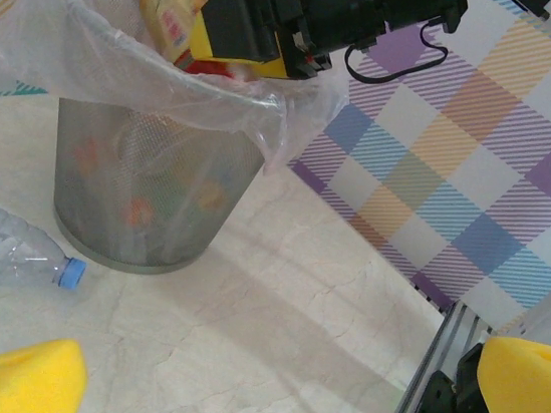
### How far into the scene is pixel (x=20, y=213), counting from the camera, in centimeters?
Roughly 46.6 centimeters from the viewpoint.

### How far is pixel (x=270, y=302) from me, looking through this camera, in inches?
The camera is 21.5 inches from pixel (x=270, y=302).

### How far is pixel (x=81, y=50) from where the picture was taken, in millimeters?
I'd say 301 millimeters.

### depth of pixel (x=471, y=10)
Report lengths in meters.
Around 0.624 meters.

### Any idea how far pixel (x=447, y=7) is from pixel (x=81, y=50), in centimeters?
Estimated: 27.4 centimeters.

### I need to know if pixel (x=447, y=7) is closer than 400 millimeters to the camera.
Yep.

